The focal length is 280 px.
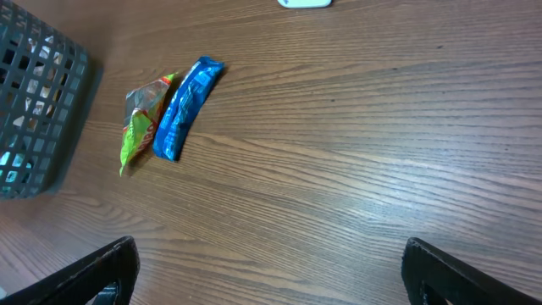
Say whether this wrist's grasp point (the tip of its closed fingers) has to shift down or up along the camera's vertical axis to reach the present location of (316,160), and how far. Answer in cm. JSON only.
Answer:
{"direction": "up", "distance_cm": 2.3}

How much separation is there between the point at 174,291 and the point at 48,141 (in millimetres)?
411

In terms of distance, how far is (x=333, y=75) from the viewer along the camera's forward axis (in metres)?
0.38

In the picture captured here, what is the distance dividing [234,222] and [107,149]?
353 mm

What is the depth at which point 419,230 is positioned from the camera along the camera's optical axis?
29.1 centimetres

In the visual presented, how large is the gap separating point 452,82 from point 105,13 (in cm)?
80.2

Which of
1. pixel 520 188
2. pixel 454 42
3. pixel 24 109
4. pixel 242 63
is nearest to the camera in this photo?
pixel 520 188

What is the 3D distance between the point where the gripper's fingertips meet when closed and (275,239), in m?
0.28

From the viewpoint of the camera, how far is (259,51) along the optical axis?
444 millimetres

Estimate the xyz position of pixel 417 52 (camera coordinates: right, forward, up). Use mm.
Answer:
(182, 331, 120)

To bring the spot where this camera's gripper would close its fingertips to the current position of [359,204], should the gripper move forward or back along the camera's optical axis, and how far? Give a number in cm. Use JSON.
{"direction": "forward", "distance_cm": 23.0}

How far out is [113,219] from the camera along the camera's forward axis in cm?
51.7

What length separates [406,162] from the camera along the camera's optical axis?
311mm

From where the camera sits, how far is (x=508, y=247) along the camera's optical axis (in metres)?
0.26

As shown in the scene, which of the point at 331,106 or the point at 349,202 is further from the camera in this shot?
the point at 331,106

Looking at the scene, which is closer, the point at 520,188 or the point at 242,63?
the point at 520,188

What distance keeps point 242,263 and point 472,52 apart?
1.247ft

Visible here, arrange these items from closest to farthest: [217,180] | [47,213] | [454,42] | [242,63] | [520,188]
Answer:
[520,188], [454,42], [217,180], [242,63], [47,213]

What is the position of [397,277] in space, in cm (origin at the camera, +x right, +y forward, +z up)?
(13.8, 29.1, -13.5)

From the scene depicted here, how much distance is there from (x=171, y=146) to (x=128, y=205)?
15.6 cm

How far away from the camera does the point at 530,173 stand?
260 mm

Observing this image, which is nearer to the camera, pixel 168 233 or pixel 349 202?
pixel 349 202

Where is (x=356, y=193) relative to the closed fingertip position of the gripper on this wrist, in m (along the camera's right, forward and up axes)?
(0.106, 0.233, -0.016)

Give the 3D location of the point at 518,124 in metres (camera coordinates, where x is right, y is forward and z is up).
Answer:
(0.251, 0.272, 0.026)

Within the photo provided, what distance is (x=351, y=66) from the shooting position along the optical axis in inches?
14.45

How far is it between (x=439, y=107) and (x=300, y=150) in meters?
0.17

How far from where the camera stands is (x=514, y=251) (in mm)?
253
